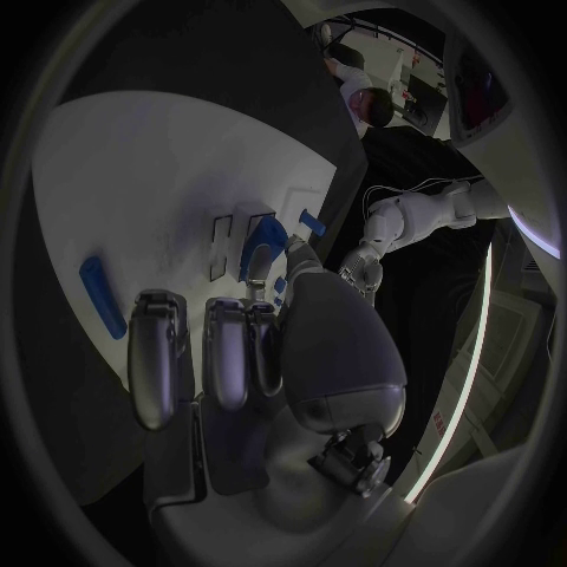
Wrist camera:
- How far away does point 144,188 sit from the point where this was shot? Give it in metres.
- 0.063 metres
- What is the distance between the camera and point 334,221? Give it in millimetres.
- 506 millimetres
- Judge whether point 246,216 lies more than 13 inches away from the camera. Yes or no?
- No
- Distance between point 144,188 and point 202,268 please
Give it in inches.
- 3.1 inches
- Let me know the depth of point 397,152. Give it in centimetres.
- 89.5 centimetres
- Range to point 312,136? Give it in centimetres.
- 16.9 centimetres
